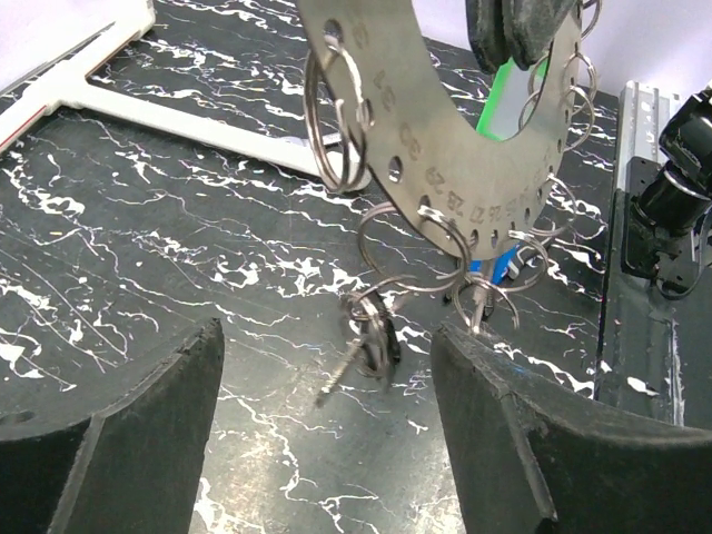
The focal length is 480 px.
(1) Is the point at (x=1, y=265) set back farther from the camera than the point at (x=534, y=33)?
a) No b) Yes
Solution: b) Yes
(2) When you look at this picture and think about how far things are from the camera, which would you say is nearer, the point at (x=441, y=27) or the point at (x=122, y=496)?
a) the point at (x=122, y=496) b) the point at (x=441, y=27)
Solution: a) the point at (x=122, y=496)
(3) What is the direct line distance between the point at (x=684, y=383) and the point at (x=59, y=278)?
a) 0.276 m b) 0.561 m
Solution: b) 0.561 m
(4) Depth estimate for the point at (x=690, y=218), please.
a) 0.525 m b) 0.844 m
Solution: a) 0.525 m
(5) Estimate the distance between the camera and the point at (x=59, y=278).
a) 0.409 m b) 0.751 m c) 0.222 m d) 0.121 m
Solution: a) 0.409 m
